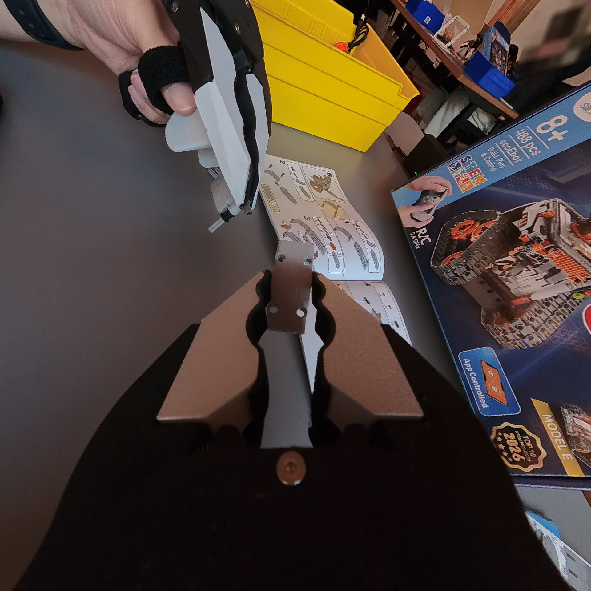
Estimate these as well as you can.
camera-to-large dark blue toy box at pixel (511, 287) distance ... 0.219 metres
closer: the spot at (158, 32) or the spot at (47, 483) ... the spot at (47, 483)
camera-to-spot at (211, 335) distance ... 0.089 metres
